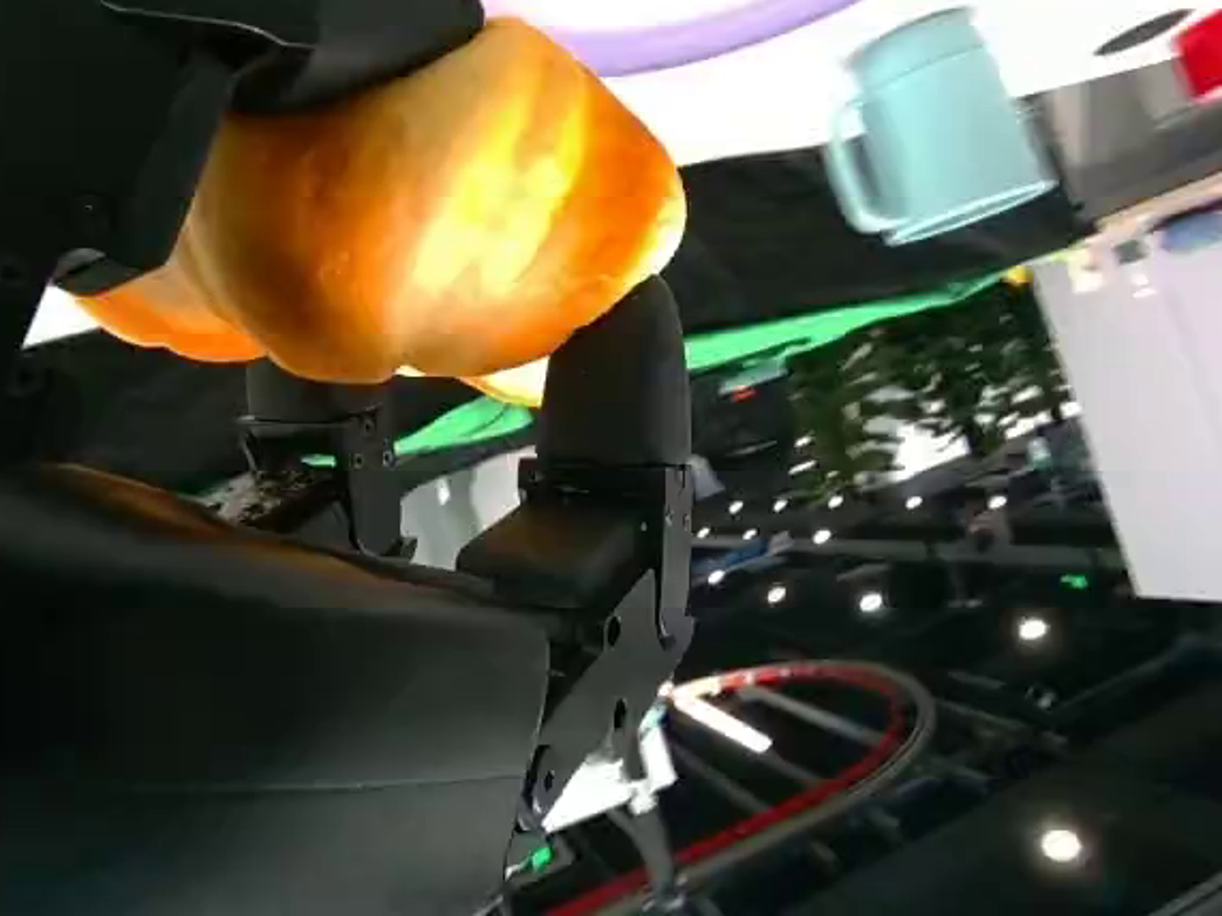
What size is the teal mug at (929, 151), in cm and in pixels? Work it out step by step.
Actual size: about 9.9 cm
Edge pixels: (881, 38), (961, 224)
Size in pixels = sqrt((961 - 881)^2 + (224 - 38)^2) = 202 px
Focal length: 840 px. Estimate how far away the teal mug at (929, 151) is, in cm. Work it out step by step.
Depth = focal length * actual size / size in pixels = 840 * 9.9 / 202 = 41.2 cm
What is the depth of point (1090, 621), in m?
4.61
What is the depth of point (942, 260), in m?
0.96
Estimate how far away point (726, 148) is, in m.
0.53
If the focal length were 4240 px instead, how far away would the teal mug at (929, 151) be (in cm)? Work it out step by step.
Depth = focal length * actual size / size in pixels = 4240 * 9.9 / 202 = 207.8 cm
